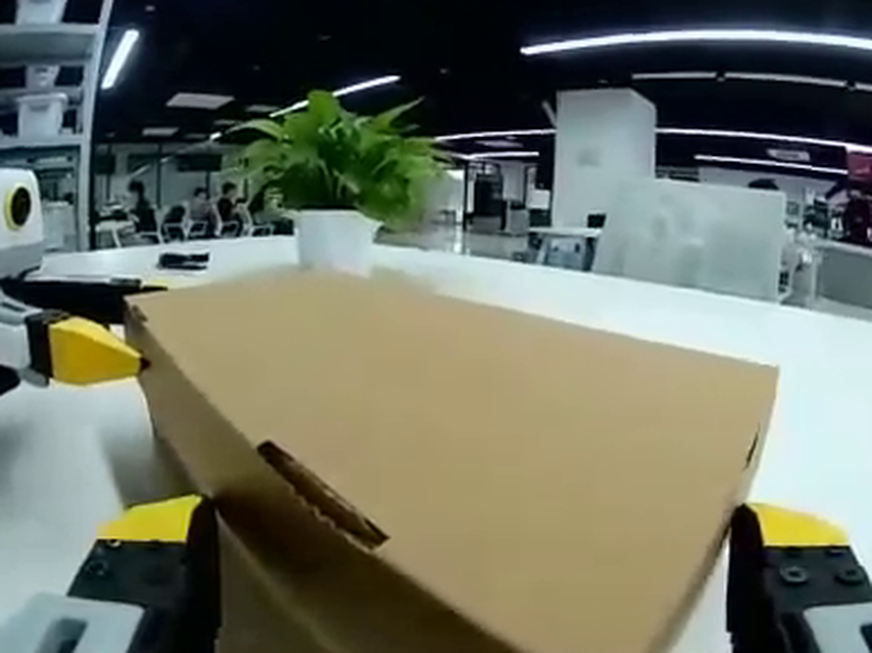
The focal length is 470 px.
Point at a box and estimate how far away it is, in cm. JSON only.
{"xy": [479, 495], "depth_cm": 8.9}
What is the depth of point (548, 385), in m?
0.140
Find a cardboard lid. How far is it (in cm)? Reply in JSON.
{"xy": [544, 468], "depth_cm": 9.8}
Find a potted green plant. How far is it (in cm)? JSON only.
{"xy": [352, 175], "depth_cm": 73.0}
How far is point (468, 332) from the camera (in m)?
0.187
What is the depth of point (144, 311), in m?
0.194
